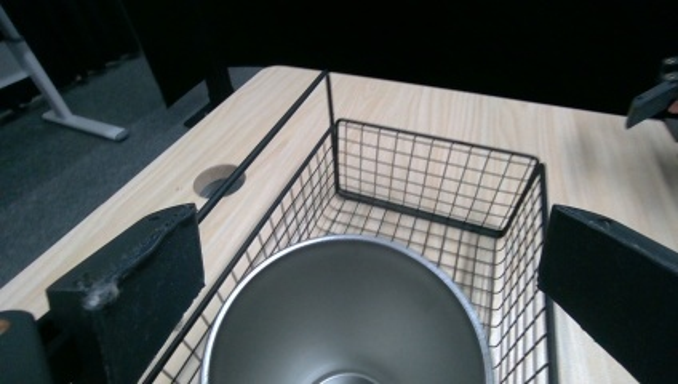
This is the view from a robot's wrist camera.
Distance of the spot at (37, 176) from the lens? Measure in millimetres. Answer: The spot at (37, 176) sits about 1364 mm away.
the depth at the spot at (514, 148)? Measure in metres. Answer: Depth: 0.363 m.
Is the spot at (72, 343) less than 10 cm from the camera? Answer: yes
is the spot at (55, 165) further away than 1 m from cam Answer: yes
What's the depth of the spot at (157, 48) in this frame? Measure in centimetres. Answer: Estimated at 127.1 cm.
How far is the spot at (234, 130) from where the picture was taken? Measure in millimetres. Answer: Its depth is about 407 mm.
